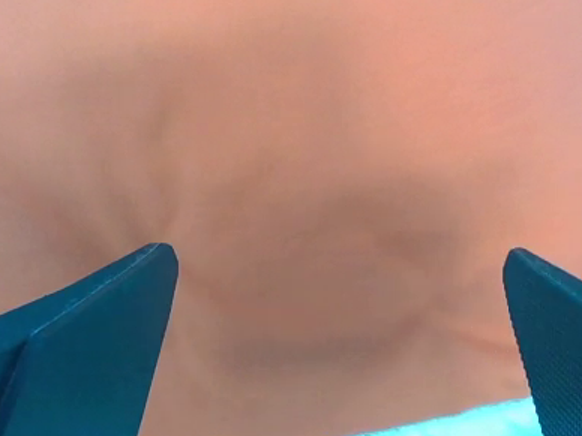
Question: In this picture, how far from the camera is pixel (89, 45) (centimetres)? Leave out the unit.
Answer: 20

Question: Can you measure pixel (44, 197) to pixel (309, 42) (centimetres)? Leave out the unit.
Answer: 10

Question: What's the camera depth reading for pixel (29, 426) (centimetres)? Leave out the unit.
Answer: 9

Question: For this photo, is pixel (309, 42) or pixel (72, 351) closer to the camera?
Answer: pixel (72, 351)

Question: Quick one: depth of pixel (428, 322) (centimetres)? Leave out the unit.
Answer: 20

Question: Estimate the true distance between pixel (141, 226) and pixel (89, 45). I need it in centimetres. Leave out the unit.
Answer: 6

